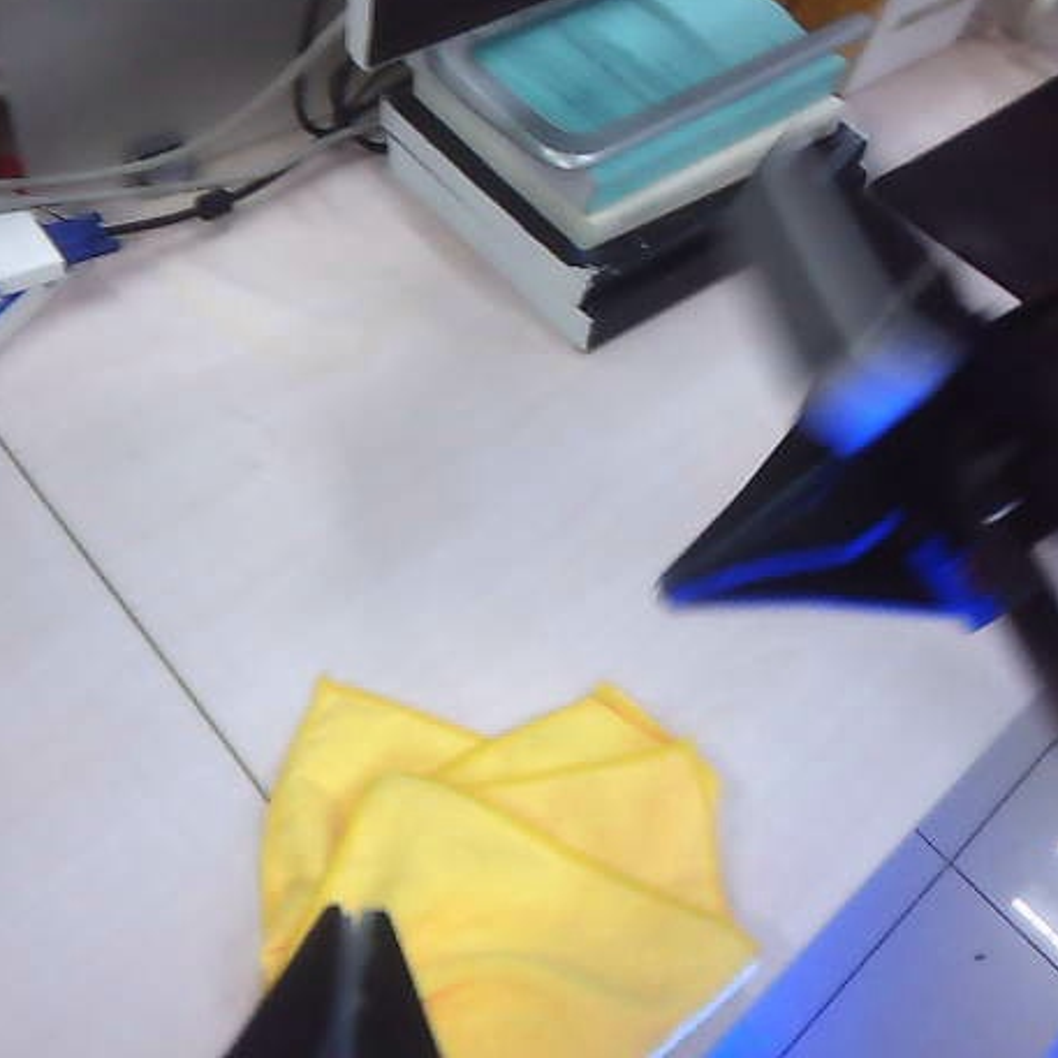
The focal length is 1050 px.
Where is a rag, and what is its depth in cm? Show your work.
Position in the image: (494, 887)
Edge pixels: (260, 866), (723, 873)
Size in the image = √((723 − 260)² + (873 − 866)²) = 463 px
Real size ≈ 21.0 cm
Depth = focal length × real size ÷ size in the image = 1050 × 21.0 ÷ 463 = 47.6 cm
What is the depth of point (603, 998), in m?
0.446
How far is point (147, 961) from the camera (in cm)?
43.5
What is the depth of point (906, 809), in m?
0.521
